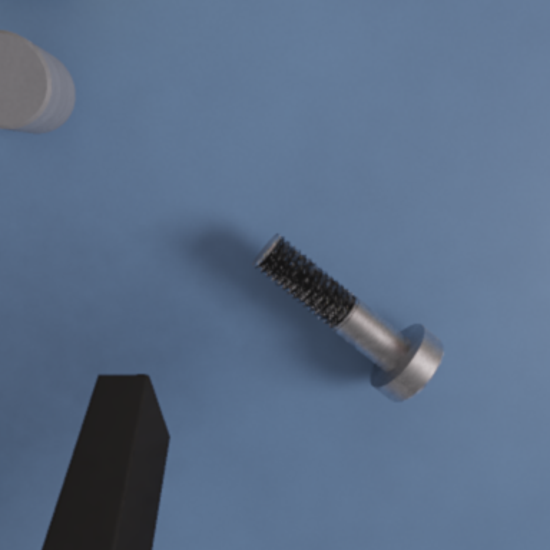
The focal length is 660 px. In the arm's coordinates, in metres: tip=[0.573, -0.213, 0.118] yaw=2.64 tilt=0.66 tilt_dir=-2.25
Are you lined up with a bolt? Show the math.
Bolt: pixel (355, 322)
Spot straight below the gripper: (329, 332)
Gap right in the picture ≈ 0.005 m
Gap up in the picture ≈ 0.006 m
Picture right, in the arm's axes = (cos(yaw), sin(yaw)) = (cos(2.64), sin(2.64)) = (-0.877, 0.481)
Picture up, in the arm's axes = (-sin(yaw), cos(yaw)) = (-0.481, -0.877)
Move = gap right × picture right + gap up × picture up = 0.005 × (-0.877, 0.481) + 0.006 × (-0.481, -0.877) = (-0.007, -0.003) m
Goal = tip + move = (0.573, -0.213) + (-0.007, -0.003) = (0.566, -0.216) m
Distance to move = √((-0.007)² + (-0.003)²) = 0.008 m
Lined up (within 0.02 m)? 0.008 < 0.02, so yes
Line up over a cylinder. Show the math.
Cylinder: pixel (12, 83)
Spot straight below the gripper: (329, 332)
Gap right in the picture ≈ -0.063 m
Gap up in the picture ≈ 0.056 m
Picture right, in the arm's axes = (cos(yaw), sin(yaw)) = (cos(2.64), sin(2.64)) = (-0.877, 0.481)
Picture up, in the arm's axes = (-sin(yaw), cos(yaw)) = (-0.481, -0.877)
Move = gap right × picture right + gap up × picture up = -0.063 × (-0.877, 0.481) + 0.056 × (-0.481, -0.877) = (0.028, -0.079) m
Goal = tip + move = (0.573, -0.213) + (0.028, -0.079) = (0.601, -0.292) m
Distance to move = √(0.028² + (-0.079)²) = 0.084 m
Lined up before the move (within 0.02 m)? 0.084 ≥ 0.02, so no
